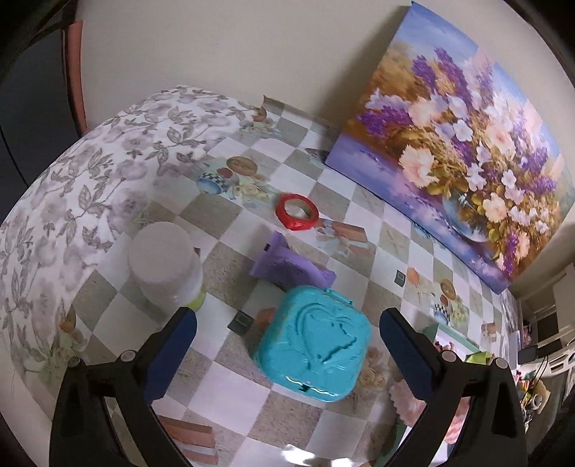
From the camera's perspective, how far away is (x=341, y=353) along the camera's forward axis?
0.483ft

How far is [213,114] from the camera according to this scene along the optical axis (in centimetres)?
39.3

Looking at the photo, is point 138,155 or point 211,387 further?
point 138,155

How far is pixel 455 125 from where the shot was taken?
254 millimetres

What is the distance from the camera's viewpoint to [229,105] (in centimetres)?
42.6

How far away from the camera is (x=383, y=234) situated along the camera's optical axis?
1.128ft

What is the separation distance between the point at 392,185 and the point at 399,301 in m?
0.211

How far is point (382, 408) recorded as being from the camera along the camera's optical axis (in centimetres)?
20.7

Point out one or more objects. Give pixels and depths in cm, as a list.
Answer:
- white-capped bottle [166, 264]: 13.1 cm
- purple pouch [288, 266]: 22.8 cm
- teal case [313, 347]: 14.5 cm

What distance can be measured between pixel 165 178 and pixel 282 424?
356 mm

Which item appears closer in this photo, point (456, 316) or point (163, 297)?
point (163, 297)

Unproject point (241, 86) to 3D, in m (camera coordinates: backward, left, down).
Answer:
(-0.423, 0.108, -0.388)

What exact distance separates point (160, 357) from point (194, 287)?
0.315 feet

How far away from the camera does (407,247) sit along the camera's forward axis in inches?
13.68

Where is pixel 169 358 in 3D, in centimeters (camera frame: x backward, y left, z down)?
(-7.4, 4.9, 4.7)

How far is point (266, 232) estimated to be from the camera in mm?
286

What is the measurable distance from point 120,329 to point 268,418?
0.183 meters

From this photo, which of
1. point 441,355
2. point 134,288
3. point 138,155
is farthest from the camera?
point 138,155
